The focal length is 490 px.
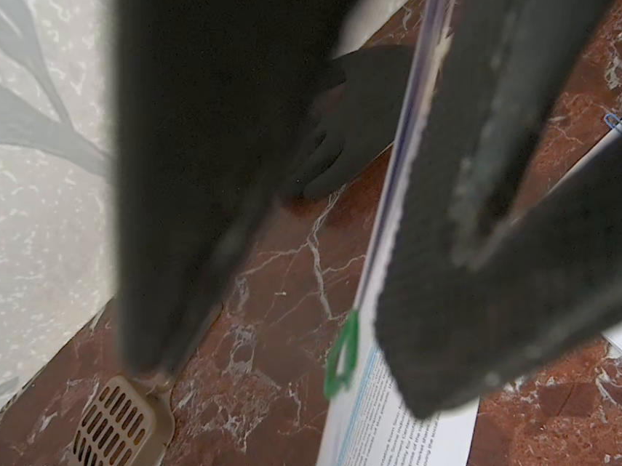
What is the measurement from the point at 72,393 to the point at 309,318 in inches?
10.71

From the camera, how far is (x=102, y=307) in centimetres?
53.5

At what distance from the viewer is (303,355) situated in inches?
15.52

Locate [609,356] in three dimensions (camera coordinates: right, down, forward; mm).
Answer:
(185, 73, 298)

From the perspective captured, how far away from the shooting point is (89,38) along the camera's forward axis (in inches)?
16.83

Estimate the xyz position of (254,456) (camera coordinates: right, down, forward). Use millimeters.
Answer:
(-44, 164, 372)

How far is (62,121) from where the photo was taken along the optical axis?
44.8 centimetres

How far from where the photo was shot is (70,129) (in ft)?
1.49

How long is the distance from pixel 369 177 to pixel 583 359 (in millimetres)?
225

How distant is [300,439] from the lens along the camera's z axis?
362 mm

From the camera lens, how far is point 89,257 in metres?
0.53

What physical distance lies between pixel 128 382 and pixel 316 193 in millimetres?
233

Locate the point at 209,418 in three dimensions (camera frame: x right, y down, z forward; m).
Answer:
(-0.086, 0.148, 0.406)

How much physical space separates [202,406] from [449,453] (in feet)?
0.69

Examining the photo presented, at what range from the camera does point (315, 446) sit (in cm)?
35.4

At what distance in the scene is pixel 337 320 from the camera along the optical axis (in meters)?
0.40
